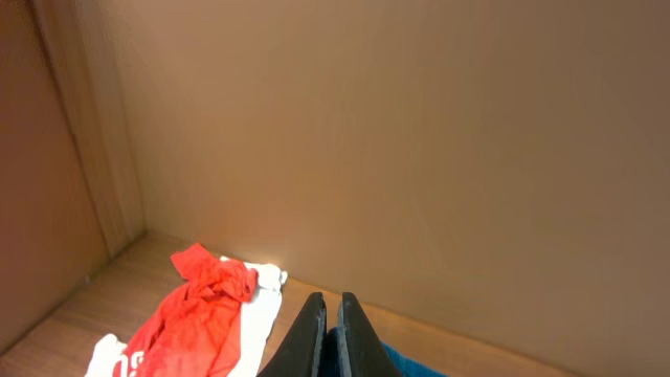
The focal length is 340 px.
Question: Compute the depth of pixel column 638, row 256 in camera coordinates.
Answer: about 54 cm

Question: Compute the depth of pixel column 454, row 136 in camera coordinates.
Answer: about 51 cm

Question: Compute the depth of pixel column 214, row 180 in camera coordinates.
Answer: about 70 cm

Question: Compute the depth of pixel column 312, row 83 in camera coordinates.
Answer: about 52 cm

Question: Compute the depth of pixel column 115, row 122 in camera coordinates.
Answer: about 68 cm

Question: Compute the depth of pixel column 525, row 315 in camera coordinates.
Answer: about 68 cm

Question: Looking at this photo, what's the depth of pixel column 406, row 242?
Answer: about 65 cm

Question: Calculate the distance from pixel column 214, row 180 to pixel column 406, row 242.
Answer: about 41 cm

